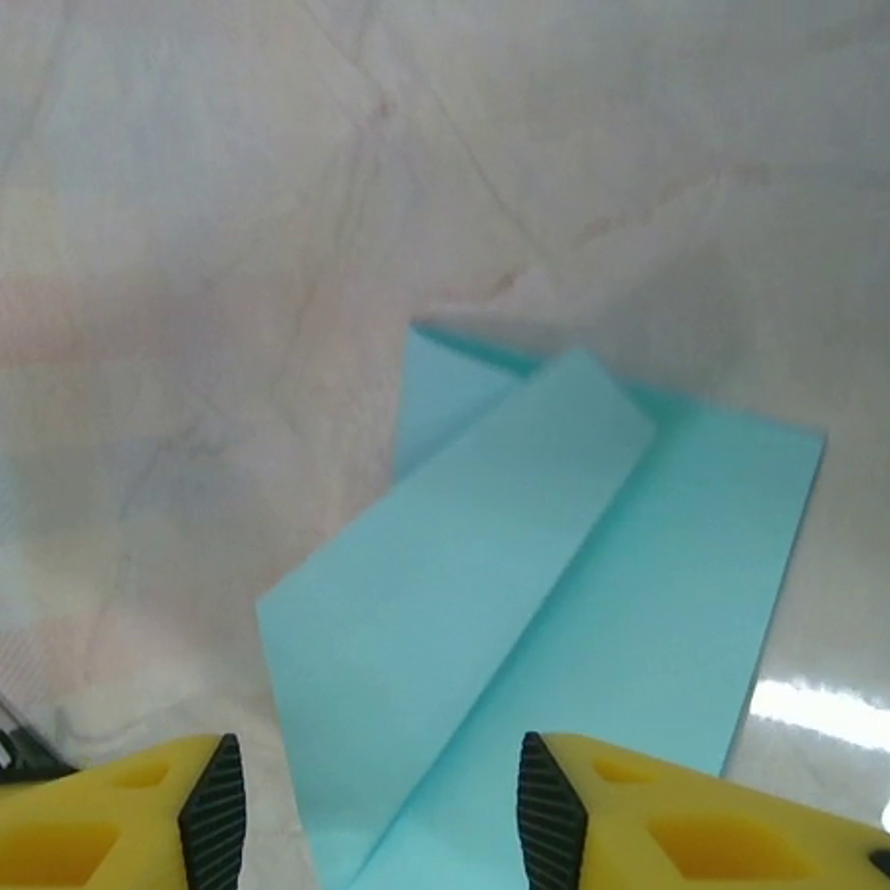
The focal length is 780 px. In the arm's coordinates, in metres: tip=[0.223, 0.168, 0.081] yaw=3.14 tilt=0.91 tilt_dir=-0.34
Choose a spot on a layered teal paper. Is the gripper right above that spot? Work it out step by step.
Layered teal paper: at (567, 565)
Going straight down, the gripper lands at: (696, 621)
Error right in the image: about -0.027 m
Error up in the image: about 0.004 m
Image right, in the arm's axes = (cos(yaw), sin(yaw)) = (cos(3.14), sin(3.14)) = (-1.000, 0.002)
Image up, in the arm's axes = (-sin(yaw), cos(yaw)) = (-0.002, -1.000)
Move = error right * image right + error up * image up = -0.027 * (-1.000, 0.002) + 0.004 * (-0.002, -1.000) = (0.027, -0.004) m
Goal = tip + move = (0.223, 0.168) + (0.027, -0.004) = (0.250, 0.164) m
Distance to move = sqrt(0.027^2 + (-0.004)^2) = 0.027 m
Lined up (within 0.02 m)? 0.027 >= 0.02, so no
